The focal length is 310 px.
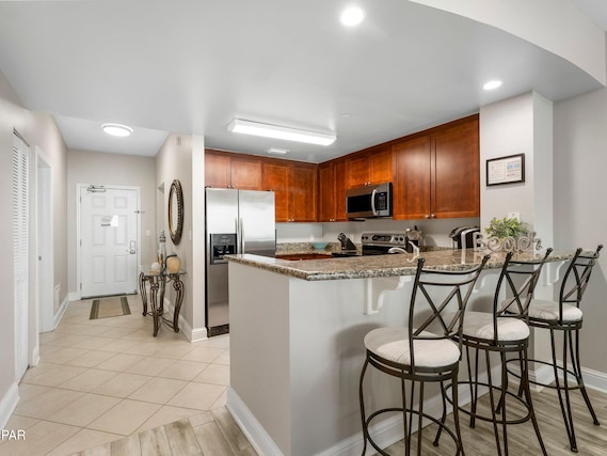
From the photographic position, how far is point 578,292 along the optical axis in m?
2.09

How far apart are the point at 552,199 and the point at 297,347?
2547 mm

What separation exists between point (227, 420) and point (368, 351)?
121 cm

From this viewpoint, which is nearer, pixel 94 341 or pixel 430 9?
pixel 430 9

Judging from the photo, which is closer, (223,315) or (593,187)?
(593,187)

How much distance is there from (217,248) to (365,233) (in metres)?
2.06

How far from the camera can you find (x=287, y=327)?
1.55 meters

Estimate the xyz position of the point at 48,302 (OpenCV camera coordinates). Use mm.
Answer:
(-3193, 935, 3777)

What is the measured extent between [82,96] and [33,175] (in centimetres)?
115

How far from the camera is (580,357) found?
8.63 feet

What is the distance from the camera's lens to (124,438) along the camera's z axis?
6.17 ft

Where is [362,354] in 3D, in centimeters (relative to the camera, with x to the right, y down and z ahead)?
(33, 71, 177)

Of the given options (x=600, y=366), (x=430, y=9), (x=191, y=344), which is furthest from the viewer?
(x=191, y=344)

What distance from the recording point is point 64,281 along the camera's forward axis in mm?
4912

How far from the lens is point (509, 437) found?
195 cm

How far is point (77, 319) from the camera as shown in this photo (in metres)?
4.32

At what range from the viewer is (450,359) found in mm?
1379

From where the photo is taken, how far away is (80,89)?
230 centimetres

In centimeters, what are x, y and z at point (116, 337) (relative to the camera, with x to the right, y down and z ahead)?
(-223, 131, 364)

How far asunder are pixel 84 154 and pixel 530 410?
22.3 feet

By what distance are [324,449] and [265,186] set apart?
11.2 ft

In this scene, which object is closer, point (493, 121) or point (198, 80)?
point (198, 80)

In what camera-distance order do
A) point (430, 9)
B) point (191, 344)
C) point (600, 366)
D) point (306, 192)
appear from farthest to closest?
point (306, 192), point (191, 344), point (600, 366), point (430, 9)
